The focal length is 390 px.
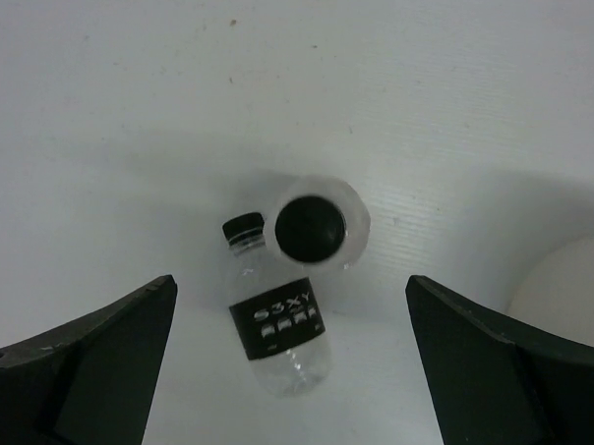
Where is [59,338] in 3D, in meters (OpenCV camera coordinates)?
(-0.055, 0.027, 0.088)

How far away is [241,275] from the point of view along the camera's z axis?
10.94 inches

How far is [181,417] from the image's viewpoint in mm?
324

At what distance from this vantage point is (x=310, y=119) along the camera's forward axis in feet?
1.01

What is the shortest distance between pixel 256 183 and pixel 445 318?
0.22 metres

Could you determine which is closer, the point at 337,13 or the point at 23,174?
the point at 337,13

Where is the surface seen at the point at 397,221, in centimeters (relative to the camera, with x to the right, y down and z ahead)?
(7.9, -0.1, 30.3)

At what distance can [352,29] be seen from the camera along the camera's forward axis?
303 mm

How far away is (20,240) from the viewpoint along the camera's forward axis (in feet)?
1.10

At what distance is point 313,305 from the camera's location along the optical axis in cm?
27.4

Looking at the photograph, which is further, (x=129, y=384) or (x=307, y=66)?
(x=307, y=66)

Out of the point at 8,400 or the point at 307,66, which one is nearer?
the point at 8,400

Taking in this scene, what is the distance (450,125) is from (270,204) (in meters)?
0.15

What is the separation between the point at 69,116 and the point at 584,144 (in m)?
0.41

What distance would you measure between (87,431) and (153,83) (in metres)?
0.29

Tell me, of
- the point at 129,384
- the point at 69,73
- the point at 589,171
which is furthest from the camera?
the point at 69,73

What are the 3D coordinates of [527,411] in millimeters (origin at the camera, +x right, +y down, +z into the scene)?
(44, 36, 73)

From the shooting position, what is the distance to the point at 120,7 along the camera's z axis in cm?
32.1

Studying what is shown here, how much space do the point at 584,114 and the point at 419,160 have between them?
0.13m

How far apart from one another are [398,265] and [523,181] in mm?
114

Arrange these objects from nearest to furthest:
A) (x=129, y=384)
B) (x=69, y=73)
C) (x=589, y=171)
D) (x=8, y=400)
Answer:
(x=8, y=400) → (x=129, y=384) → (x=589, y=171) → (x=69, y=73)

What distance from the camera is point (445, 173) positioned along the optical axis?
0.30 meters

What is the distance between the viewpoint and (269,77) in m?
0.31
